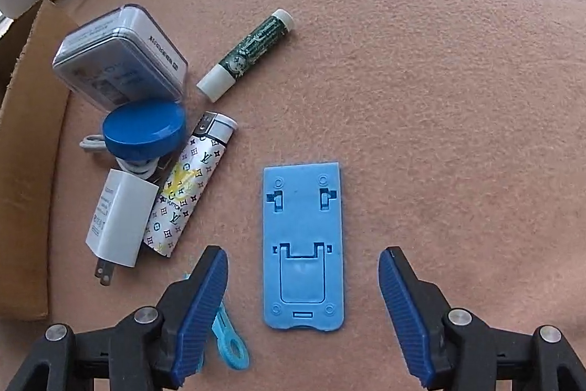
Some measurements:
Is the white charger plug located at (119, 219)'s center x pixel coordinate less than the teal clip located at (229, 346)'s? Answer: yes
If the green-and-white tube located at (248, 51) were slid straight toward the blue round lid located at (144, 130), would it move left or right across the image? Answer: left
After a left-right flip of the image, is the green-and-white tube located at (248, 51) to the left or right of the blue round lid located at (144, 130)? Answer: left
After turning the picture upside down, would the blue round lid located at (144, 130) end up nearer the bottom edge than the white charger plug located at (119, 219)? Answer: yes
